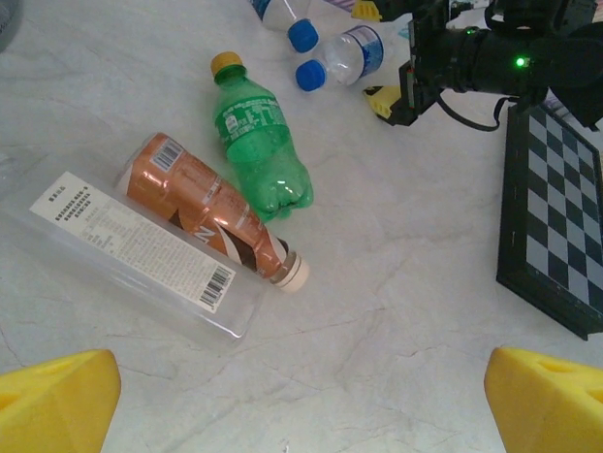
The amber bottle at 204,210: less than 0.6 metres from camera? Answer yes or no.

yes

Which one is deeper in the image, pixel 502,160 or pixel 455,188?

pixel 502,160

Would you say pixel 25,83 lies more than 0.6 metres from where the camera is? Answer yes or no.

no

